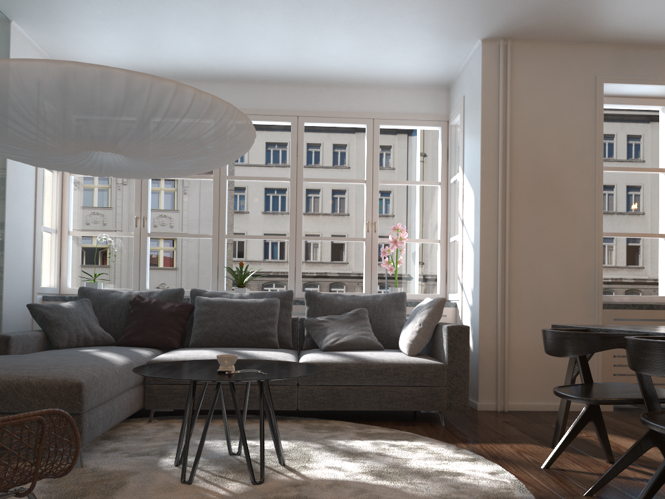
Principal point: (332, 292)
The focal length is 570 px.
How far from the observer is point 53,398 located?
2.59m

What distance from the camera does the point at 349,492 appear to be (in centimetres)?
231

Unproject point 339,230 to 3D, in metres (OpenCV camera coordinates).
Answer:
(0.70, -6.37, 59.28)

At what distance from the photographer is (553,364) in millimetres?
4316

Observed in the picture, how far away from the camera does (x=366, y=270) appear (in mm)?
5206

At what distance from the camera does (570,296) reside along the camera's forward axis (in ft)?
14.2

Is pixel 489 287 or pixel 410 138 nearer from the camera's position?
pixel 489 287

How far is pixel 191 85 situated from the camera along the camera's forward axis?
16.9ft

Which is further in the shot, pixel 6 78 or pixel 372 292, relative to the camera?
pixel 372 292

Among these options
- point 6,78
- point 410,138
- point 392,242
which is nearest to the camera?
point 6,78

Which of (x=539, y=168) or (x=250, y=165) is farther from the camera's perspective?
(x=250, y=165)

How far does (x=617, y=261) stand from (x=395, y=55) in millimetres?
48438

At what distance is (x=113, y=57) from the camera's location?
4.75m

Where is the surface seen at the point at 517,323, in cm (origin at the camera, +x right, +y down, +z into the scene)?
(139, 23, 431)

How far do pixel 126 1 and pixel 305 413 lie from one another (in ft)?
10.0

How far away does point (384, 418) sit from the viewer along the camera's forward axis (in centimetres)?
391

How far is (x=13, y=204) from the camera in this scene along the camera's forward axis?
4.24 m

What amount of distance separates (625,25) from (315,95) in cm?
251

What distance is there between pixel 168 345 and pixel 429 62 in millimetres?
3093

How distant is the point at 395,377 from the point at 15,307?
2.88 metres

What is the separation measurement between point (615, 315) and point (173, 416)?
10.8 feet

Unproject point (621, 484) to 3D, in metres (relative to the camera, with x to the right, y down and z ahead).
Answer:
(1.27, 0.84, 2.52)

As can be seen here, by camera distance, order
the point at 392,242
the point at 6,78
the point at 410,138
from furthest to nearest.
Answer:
the point at 410,138 > the point at 392,242 > the point at 6,78
